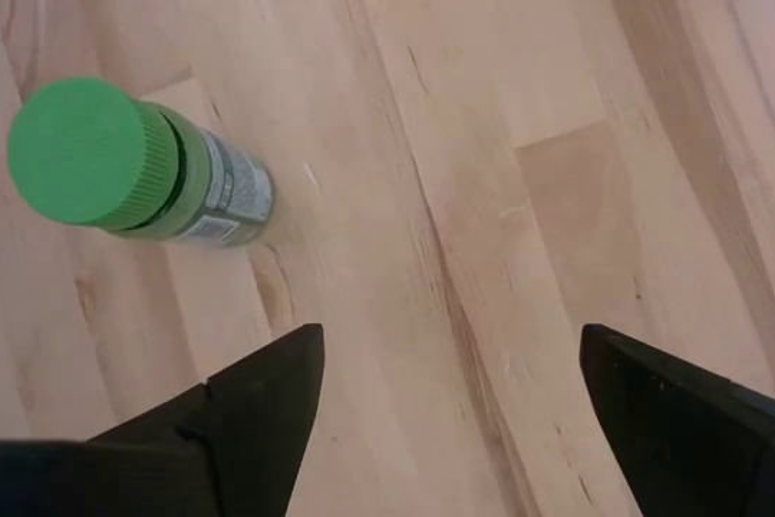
Figure out the distance from the fingertips to the green cap.
Answer:
11.6 cm.
Is the gripper currently to the right of the bottle, so that it must move left? Answer yes or no.
Answer:
Yes.
What forward distance along the gripper's pointing direction separates the fingertips from the bottle?
Answer:
3.6 cm.
Teleop check: in the wrist view, should I jog up or down to line up with the bottle, and how far?
Answer:
Up 3.4 cm.
